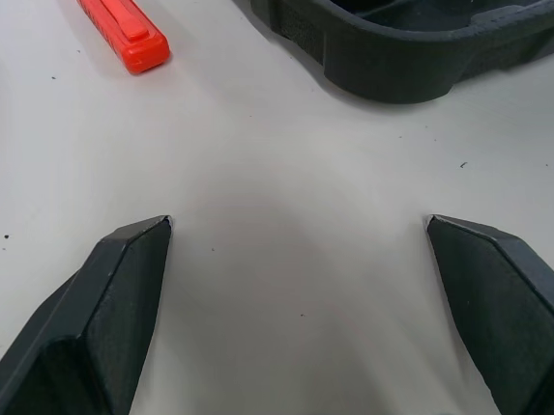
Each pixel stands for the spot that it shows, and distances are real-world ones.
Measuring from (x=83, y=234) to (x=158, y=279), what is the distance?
0.086 feet

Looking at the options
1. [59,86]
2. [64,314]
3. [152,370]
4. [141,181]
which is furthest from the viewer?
[59,86]

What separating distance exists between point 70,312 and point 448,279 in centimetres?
7.9

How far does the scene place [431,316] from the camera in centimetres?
9.2

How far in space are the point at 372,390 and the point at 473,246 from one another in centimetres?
3.9

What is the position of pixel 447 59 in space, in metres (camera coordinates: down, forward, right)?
(-0.041, 0.105, 0.046)

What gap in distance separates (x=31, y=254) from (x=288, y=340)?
2.83 inches

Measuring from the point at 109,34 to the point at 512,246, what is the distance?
147 millimetres

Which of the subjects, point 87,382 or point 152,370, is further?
point 152,370

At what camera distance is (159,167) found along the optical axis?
0.381 ft

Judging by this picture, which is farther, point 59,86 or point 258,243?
point 59,86

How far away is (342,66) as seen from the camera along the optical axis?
116mm

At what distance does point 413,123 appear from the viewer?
123 millimetres

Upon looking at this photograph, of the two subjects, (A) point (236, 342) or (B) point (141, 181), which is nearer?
(A) point (236, 342)

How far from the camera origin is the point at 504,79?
0.131 meters

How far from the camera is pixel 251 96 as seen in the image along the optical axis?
0.132 metres

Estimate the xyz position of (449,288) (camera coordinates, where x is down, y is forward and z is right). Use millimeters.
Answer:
(19, 90, 40)

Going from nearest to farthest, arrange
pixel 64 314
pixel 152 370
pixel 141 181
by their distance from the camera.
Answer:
pixel 64 314 → pixel 152 370 → pixel 141 181

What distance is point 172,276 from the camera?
9.9cm

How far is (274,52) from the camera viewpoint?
0.145 metres

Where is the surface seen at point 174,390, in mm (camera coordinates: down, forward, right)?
(41, 85, -23)

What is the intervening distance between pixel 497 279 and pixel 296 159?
6.4cm

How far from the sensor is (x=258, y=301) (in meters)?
0.095
